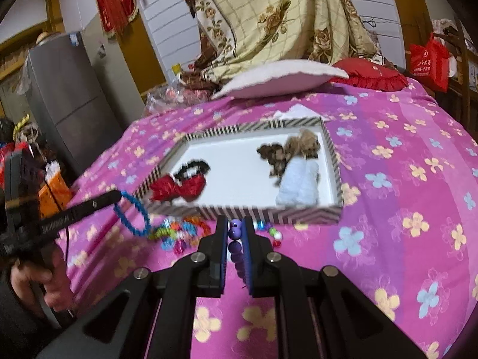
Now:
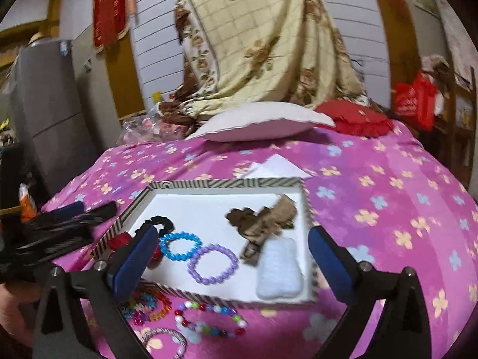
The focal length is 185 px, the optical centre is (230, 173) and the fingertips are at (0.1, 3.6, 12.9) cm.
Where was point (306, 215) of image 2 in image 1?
[328, 145]
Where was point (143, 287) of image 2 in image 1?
[184, 218]
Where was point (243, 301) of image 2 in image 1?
[277, 209]
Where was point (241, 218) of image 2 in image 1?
[270, 151]
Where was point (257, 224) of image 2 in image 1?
[284, 153]
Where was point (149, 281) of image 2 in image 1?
[191, 206]
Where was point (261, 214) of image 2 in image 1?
[287, 144]
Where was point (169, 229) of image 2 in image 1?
[204, 168]
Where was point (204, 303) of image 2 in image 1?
[242, 220]
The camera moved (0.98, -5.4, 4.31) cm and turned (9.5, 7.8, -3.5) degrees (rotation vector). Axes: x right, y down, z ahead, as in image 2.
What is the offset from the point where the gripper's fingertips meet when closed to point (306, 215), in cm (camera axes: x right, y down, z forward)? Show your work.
Match in image 1: (328, 145)
Lens distortion: too large to triangulate
Depth ~ 26.0 cm
Right of the camera ~ 11.6 cm
Down from the camera ~ 6.5 cm
From the fingertips = (right, down, depth) - fingertips = (11.6, 6.5, 26.0) - (0.1, 3.6, 12.9) = (11.5, 2.9, 13.1) cm
Would closing now pinch that exact spot? no
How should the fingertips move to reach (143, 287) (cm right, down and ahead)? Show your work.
Match in image 1: (184, 218)
Lens distortion: too large to triangulate
Depth ~ 20.0 cm
Right of the camera ~ -12.1 cm
Down from the camera ~ 15.9 cm
From the fingertips = (right, down, depth) - fingertips = (-12.1, 15.9, 20.0) - (0.1, 3.6, 12.9) = (-12.2, 12.3, 7.1) cm
Would closing now pinch that exact spot? no
